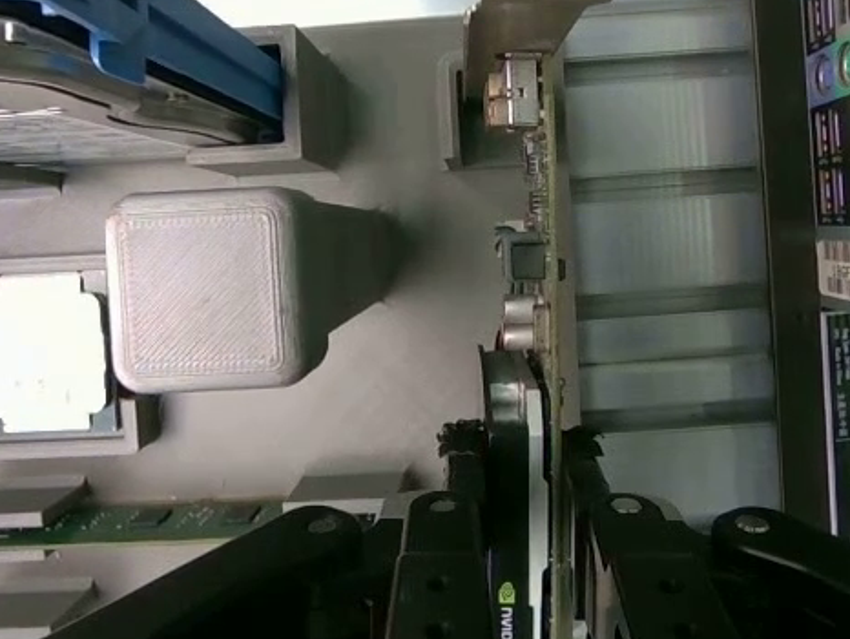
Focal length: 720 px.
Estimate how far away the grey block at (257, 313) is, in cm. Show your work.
Physical size ≈ 2.8 cm
Edge pixels: (252, 189), (261, 388)
Apparent size = √((261 - 252)² + (388 - 189)²) = 199 px
Depth = focal length × physical size / apparent size = 720 × 2.8 / 199 = 10.1 cm
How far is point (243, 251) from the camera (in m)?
0.101
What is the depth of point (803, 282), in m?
0.228
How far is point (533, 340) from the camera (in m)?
0.158
